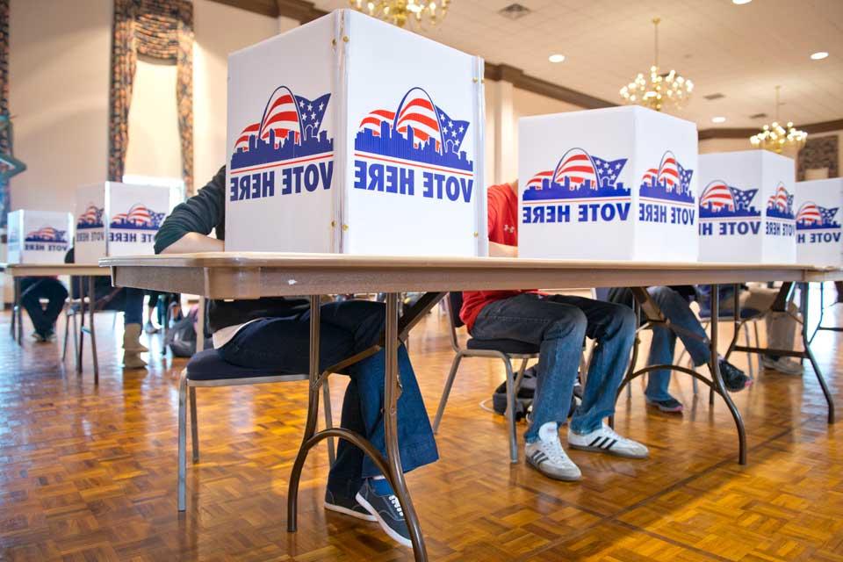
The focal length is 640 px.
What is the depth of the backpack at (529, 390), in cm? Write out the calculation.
Edge pixels: (492, 396), (581, 388)
Physical span ≈ 32.2 cm
Span in pixels = sqrt((581 - 492)^2 + (396 - 388)^2) = 89 px
Distance = focal length * physical span / span in pixels = 640 * 32.2 / 89 = 231.6 cm
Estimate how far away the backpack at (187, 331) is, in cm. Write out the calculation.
Edge pixels: (167, 345), (207, 328)
Physical span ≈ 25.0 cm
Span in pixels = sqrt((207 - 167)^2 + (345 - 328)^2) = 43 px
Distance = focal length * physical span / span in pixels = 640 * 25.0 / 43 = 372.1 cm
